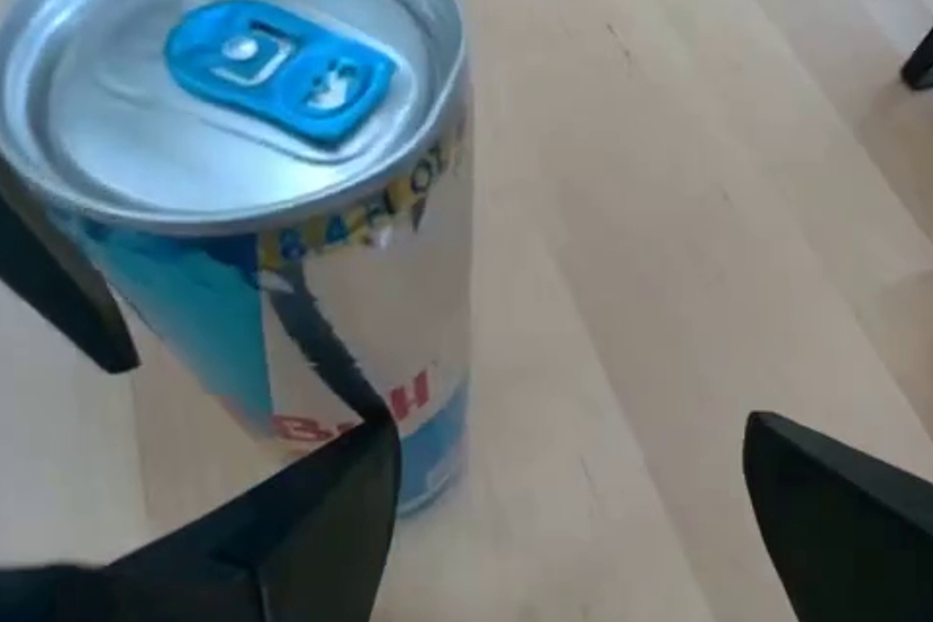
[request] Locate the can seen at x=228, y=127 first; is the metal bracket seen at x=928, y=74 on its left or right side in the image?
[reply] Right.
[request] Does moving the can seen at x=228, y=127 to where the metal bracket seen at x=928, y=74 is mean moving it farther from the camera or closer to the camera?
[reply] Farther.
